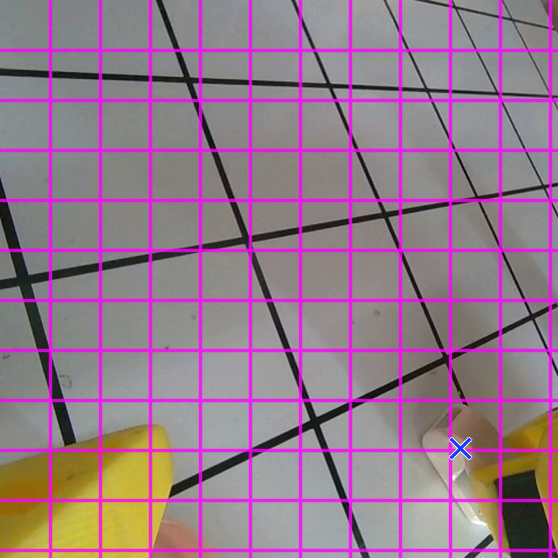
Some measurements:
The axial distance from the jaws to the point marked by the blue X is 104 mm.
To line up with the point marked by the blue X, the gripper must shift right.
